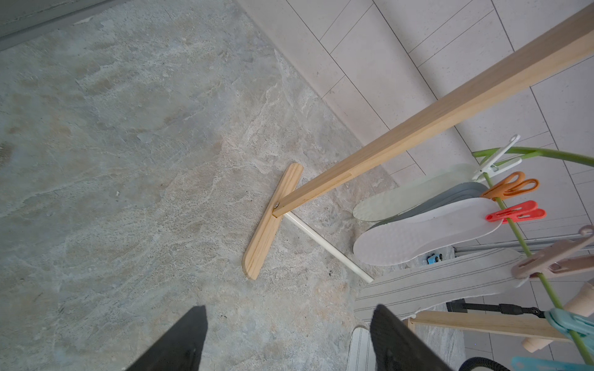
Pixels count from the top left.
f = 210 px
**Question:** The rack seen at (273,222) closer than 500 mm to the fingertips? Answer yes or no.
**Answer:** yes

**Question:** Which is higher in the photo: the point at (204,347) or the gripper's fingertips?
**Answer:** the gripper's fingertips

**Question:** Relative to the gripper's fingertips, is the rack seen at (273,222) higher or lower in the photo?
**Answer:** higher

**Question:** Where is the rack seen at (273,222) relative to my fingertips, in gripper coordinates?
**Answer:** left by 25 mm / down by 105 mm / forward by 223 mm

